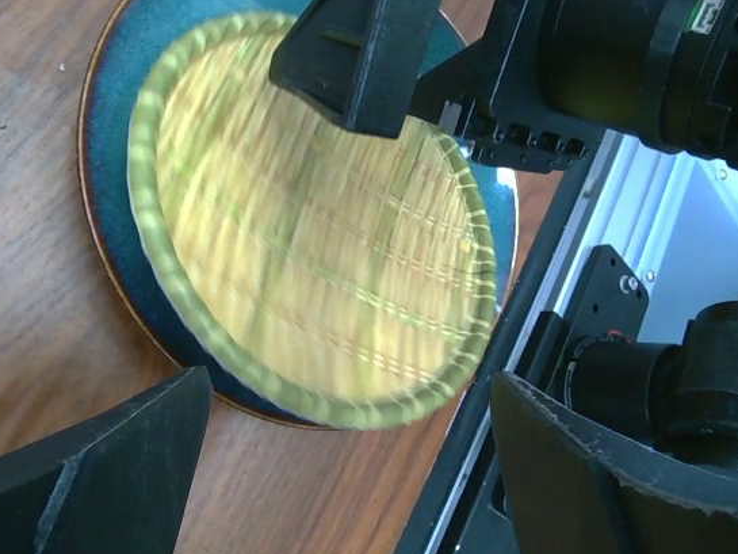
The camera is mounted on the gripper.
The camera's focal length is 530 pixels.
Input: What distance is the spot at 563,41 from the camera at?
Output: 14.4 centimetres
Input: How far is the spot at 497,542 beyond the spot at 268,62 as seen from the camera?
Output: 8.8 centimetres
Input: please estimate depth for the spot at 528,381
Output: 32.9 centimetres
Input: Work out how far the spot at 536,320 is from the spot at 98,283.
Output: 26.5 centimetres
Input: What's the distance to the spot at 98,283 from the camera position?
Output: 20.1 centimetres
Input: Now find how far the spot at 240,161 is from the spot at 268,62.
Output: 4.4 centimetres
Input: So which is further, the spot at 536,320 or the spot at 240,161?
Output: the spot at 536,320
